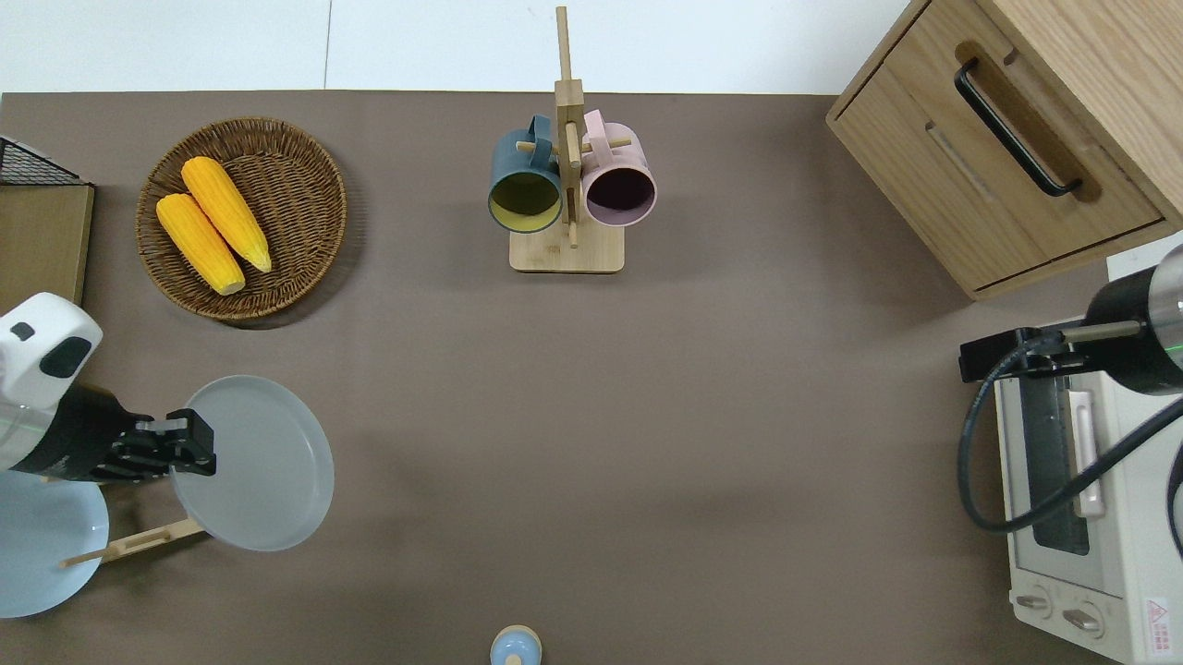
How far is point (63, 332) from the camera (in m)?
0.45
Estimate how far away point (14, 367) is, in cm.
43.3
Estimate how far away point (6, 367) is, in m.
0.43
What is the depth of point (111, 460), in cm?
53.7
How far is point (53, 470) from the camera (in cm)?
47.8
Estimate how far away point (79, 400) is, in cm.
47.9
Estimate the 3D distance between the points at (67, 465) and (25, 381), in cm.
8.2
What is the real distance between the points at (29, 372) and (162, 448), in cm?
13.7
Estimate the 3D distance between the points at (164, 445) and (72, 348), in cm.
13.2
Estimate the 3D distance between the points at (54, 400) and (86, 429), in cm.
4.0
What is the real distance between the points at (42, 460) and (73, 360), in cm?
7.8
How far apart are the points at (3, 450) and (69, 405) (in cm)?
4.8
